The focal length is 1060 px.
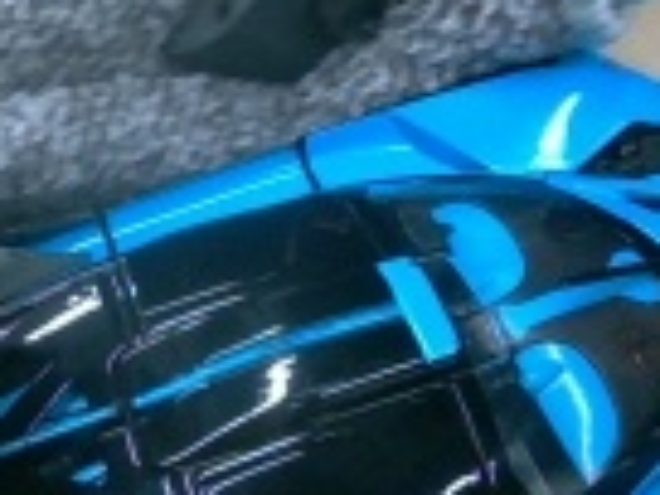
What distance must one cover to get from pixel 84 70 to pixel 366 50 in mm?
35

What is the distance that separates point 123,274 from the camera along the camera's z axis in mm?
110

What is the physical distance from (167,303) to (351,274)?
0.062ft

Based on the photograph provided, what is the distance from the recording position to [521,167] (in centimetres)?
12.7

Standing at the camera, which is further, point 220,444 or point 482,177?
point 482,177

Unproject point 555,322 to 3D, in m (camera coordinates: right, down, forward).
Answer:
(0.023, 0.008, 0.114)

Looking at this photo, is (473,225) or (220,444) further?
(473,225)

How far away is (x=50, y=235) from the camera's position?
0.119 metres

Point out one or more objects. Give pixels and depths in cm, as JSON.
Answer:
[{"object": "blue toy car", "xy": [356, 405], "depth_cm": 9.9}]

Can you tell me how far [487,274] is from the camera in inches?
4.61

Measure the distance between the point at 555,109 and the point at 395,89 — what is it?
0.77 inches

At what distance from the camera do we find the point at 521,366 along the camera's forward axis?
108 mm

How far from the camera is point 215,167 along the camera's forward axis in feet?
0.419

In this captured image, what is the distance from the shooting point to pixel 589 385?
4.35 inches

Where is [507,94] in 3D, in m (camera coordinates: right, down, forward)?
(0.022, -0.019, 0.132)

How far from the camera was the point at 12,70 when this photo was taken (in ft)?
0.402

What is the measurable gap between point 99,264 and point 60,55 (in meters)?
0.029
